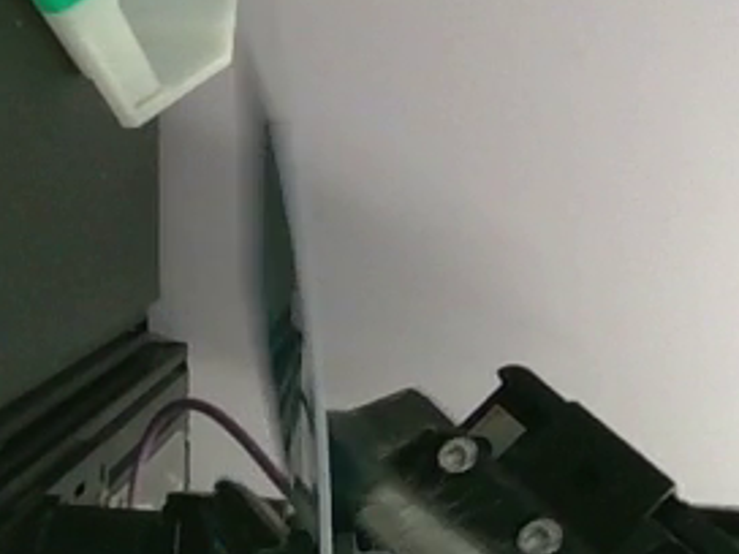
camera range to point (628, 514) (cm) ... 20.3
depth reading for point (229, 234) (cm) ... 78.5
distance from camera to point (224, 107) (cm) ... 76.9
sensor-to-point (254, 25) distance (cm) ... 76.0
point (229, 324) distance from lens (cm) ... 79.9
